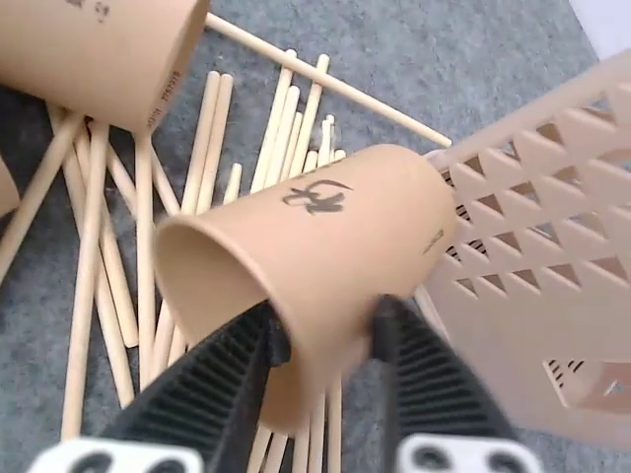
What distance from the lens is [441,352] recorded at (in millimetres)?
103

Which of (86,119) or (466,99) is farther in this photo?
(466,99)

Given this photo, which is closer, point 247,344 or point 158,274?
point 247,344

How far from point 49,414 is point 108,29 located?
12.1cm

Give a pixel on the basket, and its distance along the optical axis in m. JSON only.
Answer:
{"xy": [551, 267], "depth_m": 0.158}

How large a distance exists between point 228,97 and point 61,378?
125 mm

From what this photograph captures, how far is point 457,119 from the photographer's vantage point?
26.5cm

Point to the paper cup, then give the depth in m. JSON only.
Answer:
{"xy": [315, 245], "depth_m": 0.122}

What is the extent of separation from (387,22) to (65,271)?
8.18 inches

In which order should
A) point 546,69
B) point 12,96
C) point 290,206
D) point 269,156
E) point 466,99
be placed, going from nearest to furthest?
point 290,206
point 12,96
point 269,156
point 466,99
point 546,69

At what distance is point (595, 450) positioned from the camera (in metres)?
0.266

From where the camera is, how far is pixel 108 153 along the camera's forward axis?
166 millimetres

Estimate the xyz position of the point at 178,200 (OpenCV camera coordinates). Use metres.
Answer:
(-0.059, -0.015, 0.179)

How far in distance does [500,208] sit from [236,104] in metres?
0.120

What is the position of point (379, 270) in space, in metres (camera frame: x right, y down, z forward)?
(0.016, 0.010, 0.135)

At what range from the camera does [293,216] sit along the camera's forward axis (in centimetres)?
12.6

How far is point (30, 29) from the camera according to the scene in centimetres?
11.6

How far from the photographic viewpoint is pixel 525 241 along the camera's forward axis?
0.162 m

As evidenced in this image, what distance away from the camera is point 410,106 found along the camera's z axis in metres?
0.249
